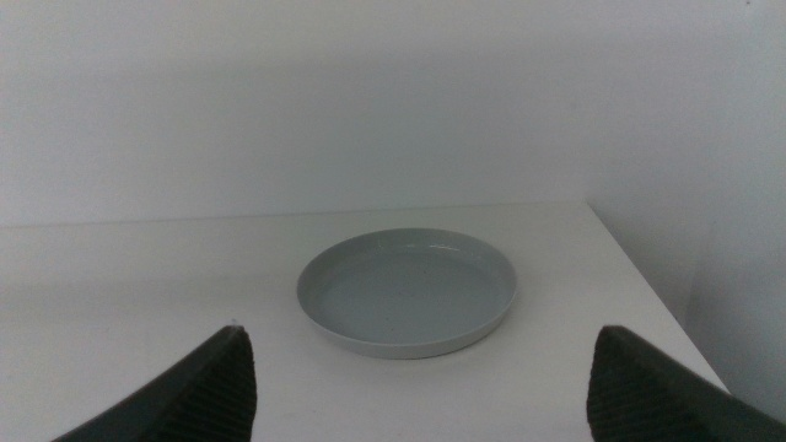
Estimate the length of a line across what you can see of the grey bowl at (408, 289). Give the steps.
Real size: about 18.3 cm
Edges: (297, 293), (515, 293)
Apparent size = 515 - 297 = 218 px
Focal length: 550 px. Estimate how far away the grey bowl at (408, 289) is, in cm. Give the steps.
Depth = focal length * real size / apparent size = 550 * 18.3 / 218 = 46.2 cm
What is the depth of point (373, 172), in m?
0.644
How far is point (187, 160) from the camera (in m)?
0.638
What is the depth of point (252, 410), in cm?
11.6
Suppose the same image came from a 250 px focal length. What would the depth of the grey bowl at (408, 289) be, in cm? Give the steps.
Depth = focal length * real size / apparent size = 250 * 18.3 / 218 = 21.0 cm
